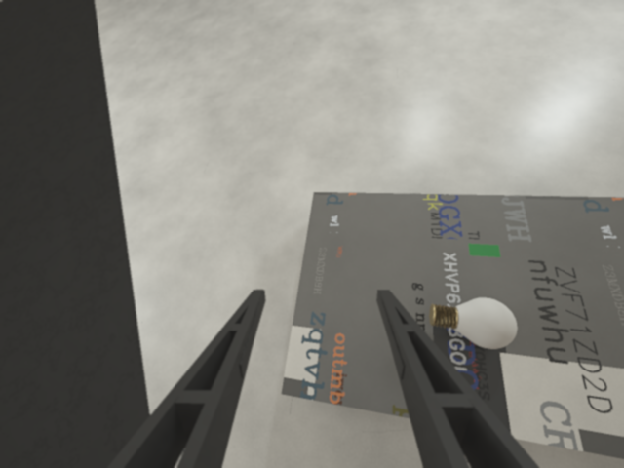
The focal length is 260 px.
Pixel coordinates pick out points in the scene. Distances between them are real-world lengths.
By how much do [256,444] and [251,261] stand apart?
0.420ft

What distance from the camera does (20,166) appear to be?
143.3 cm

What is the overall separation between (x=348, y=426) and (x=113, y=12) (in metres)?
0.773

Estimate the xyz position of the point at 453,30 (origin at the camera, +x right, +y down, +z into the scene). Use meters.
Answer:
(0.170, -0.243, 0.317)

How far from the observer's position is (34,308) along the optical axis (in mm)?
1018

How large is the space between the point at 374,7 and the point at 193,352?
473mm

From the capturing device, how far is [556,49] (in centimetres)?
27.6

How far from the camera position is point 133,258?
254mm

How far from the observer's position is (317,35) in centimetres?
36.2

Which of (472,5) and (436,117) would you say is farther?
(472,5)

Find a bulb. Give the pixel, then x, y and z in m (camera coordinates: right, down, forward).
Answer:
[478, 322], at (0.082, 0.044, 0.131)

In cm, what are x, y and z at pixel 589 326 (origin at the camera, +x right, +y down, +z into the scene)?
(14.8, 4.9, 14.1)

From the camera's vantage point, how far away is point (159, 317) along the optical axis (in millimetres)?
223

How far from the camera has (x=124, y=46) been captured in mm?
447

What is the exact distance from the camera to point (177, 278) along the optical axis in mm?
236

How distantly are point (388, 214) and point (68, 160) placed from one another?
71.67 inches

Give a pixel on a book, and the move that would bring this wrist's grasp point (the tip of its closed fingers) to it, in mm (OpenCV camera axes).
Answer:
[456,264], offset (87, -8, 49)

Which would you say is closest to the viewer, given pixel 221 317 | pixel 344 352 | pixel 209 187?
pixel 344 352

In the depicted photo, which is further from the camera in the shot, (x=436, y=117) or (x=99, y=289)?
(x=99, y=289)
